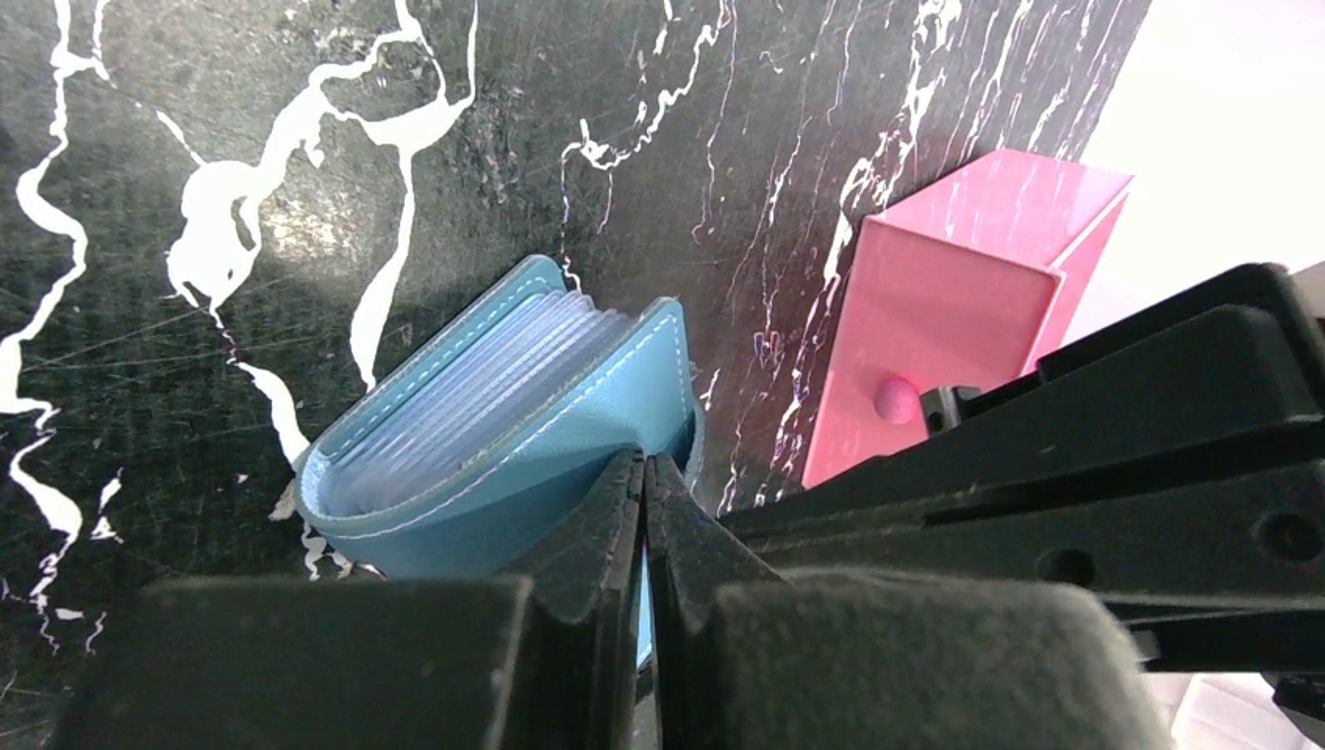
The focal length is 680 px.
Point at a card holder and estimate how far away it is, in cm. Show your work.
Pixel: (457, 461)
Edge pixels: (303, 516), (683, 330)
Apparent size = √((683 − 303)² + (516 − 330)²) = 423 px
True size ≈ 7.7 cm
Depth = focal length × true size / apparent size = 680 × 7.7 / 423 = 12.4 cm
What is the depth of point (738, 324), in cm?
22.5
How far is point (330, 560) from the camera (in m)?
0.131
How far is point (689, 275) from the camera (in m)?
0.190
